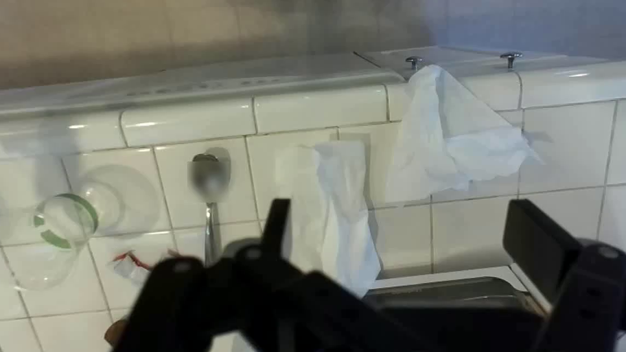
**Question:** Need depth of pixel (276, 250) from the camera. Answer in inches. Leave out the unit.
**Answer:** 4.8

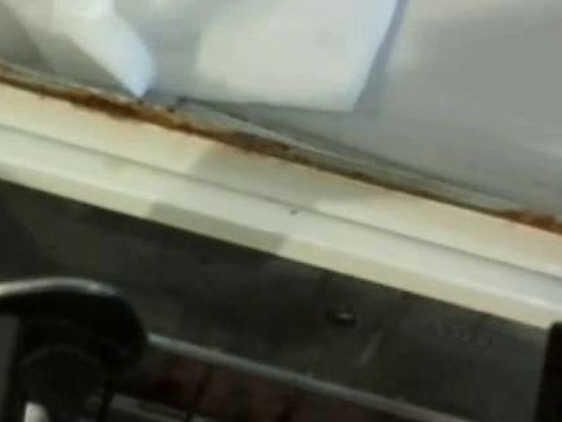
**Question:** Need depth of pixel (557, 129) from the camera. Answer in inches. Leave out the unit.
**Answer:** 9.7

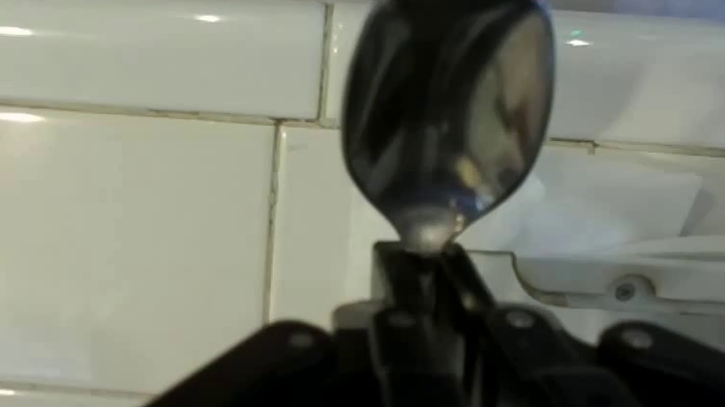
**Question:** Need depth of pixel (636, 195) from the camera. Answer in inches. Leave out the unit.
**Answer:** 10.1

